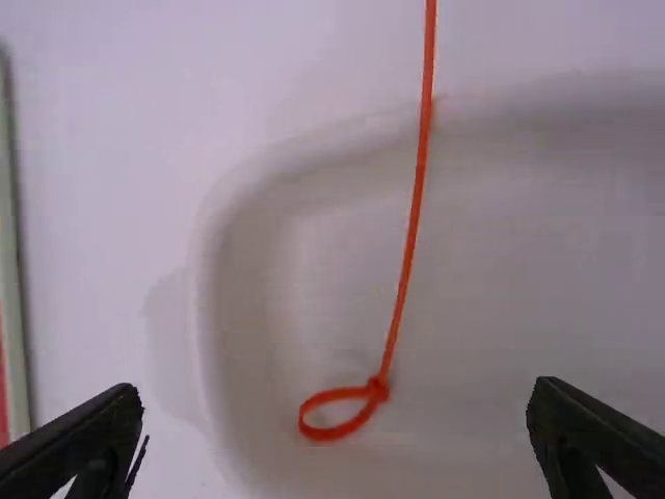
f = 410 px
**need to line up on the white bowl at 520,261, how much each way
[inches]**
2.8 inches to the right, then 0.1 inches up.

**How much further along its pointing direction must the tool tip go to reach the level of the white bowl at 520,261 (inches)?**
2.7 inches.

